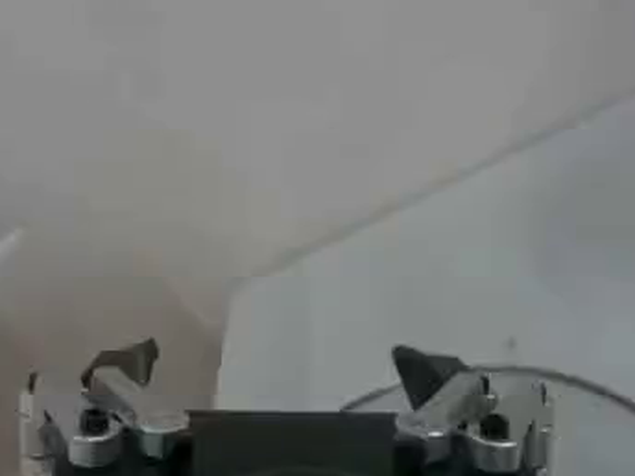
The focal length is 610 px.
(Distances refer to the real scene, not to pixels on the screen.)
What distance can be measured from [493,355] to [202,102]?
38.9cm

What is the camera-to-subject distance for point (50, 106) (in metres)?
0.637

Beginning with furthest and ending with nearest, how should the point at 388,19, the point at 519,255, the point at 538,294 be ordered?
1. the point at 388,19
2. the point at 519,255
3. the point at 538,294

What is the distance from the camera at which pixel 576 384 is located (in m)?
0.388

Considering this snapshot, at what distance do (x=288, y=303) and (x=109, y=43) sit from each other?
33.2 centimetres

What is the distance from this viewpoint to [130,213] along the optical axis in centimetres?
69.8

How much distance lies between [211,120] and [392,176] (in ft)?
0.687

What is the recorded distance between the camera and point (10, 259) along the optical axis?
0.531m

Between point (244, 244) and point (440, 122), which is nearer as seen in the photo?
point (440, 122)

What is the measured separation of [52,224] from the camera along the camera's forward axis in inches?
27.58

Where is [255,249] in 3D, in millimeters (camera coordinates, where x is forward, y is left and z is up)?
(725, 75, -13)

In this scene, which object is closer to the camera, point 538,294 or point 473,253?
point 538,294

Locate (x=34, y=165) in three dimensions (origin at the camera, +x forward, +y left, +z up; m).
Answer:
(0.666, 0.327, 0.084)

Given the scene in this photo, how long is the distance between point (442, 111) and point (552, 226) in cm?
18.4

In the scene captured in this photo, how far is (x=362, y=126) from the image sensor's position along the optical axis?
66.1 centimetres

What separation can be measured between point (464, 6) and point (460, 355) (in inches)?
13.78

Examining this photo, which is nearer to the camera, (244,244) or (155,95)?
(155,95)

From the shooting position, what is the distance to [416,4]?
1.992ft

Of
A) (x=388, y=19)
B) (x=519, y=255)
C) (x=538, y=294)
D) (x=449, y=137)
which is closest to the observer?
(x=538, y=294)

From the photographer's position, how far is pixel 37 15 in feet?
1.945

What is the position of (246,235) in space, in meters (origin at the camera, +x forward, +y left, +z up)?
(0.716, 0.085, 0.004)

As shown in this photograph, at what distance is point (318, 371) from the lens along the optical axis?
525 millimetres
